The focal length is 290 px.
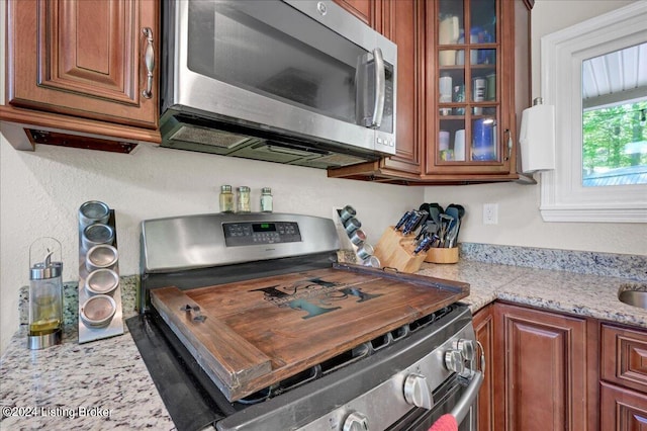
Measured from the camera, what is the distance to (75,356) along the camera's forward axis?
62cm

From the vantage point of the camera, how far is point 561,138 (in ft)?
5.04

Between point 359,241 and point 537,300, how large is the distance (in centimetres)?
69

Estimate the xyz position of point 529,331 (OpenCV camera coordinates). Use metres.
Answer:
(0.76, 0.43, 1.08)

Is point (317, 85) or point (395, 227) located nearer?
point (317, 85)

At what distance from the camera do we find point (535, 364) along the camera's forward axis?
3.52 ft

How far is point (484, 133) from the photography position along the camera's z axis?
1459mm

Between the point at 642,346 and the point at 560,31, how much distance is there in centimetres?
152

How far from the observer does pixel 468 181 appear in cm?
168

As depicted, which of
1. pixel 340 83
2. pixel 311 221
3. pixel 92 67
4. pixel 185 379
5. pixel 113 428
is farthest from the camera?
pixel 311 221

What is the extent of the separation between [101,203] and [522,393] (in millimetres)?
1565

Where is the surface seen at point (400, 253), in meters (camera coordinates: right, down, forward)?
(0.37, 0.18, 1.39)

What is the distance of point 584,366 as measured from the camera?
975 mm

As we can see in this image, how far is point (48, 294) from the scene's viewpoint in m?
0.69

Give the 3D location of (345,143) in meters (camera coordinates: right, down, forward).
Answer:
(0.07, -0.25, 1.00)

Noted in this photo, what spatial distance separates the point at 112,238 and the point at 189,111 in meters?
0.40

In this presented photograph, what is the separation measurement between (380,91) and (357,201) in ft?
2.20

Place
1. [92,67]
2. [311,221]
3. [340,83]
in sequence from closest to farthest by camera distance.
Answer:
[92,67], [340,83], [311,221]

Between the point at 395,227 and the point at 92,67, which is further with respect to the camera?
the point at 395,227

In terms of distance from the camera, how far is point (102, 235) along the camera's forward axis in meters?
0.77

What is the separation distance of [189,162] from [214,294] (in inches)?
18.7

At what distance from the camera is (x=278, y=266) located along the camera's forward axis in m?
1.13

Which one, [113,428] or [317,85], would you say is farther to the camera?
[317,85]
